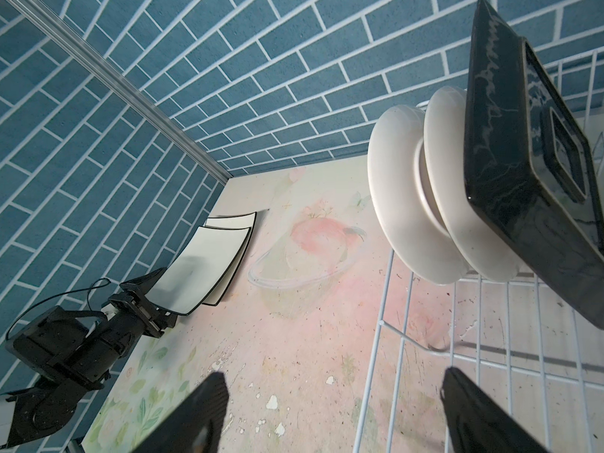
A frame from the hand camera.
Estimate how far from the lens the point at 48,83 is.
62.8 cm
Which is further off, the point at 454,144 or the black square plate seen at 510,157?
the point at 454,144
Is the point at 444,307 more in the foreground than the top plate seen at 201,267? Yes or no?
yes
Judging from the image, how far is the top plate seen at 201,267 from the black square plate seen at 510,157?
64.7 cm
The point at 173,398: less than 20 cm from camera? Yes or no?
no
